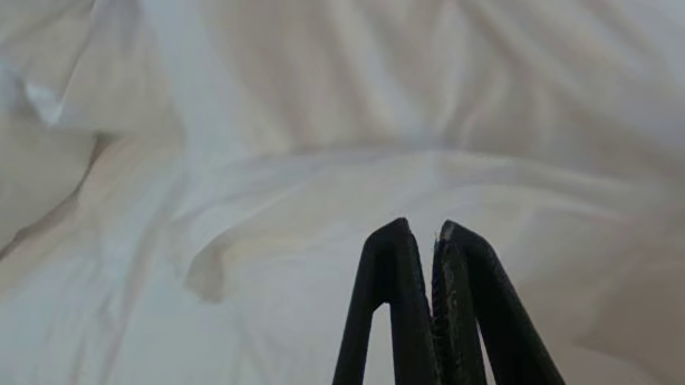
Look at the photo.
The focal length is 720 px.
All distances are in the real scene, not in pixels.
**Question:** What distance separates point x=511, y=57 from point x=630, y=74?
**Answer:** ~69 mm.

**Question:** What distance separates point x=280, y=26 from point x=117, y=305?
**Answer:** ~291 mm.

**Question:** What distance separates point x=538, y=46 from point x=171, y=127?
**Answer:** ~342 mm.

